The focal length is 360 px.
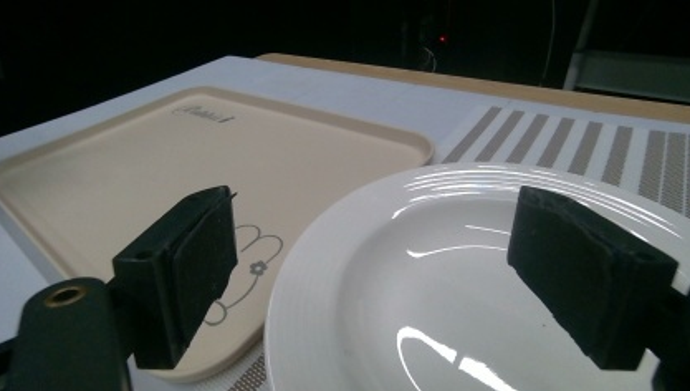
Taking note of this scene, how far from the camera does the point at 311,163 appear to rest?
0.321 meters

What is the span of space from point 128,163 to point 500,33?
68.10 inches

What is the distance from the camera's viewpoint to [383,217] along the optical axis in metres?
0.213

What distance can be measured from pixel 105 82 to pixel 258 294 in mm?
574

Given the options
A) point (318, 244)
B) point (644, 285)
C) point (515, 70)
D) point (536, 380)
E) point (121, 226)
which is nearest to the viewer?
point (644, 285)

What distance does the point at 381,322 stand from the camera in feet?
0.584

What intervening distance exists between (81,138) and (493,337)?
1.545 feet

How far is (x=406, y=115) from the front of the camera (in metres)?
0.387

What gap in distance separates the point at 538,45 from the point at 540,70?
4.02 inches

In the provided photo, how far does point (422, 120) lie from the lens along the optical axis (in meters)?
0.374

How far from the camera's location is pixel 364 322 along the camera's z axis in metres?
0.173

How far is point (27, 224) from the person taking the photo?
285 mm

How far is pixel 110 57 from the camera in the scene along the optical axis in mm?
592

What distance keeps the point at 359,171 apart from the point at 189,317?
23.7cm

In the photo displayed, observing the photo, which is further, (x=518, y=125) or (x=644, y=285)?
(x=518, y=125)

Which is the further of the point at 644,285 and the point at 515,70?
the point at 515,70

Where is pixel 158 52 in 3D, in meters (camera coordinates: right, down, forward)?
(-0.350, -0.268, 0.667)

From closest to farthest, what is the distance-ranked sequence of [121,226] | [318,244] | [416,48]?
[318,244] < [121,226] < [416,48]

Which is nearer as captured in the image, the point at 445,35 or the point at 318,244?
the point at 318,244

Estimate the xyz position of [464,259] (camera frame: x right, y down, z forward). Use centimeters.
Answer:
(6.8, 3.7, 20.7)

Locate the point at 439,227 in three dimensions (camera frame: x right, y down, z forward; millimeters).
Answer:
(57, 20, 217)

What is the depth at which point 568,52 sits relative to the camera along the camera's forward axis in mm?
1443

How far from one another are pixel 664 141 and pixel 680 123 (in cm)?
4.1
